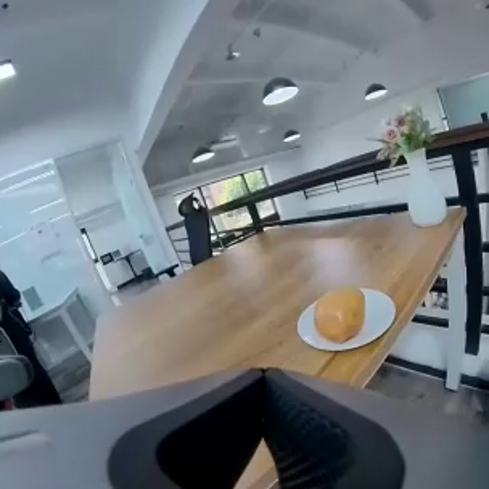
- Determine whether the food is wider than 2 inches.
[A] Yes
[B] No
- A
- From the camera's point of view, which is nearer: the white vase or the food?
[A] the food
[B] the white vase
- A
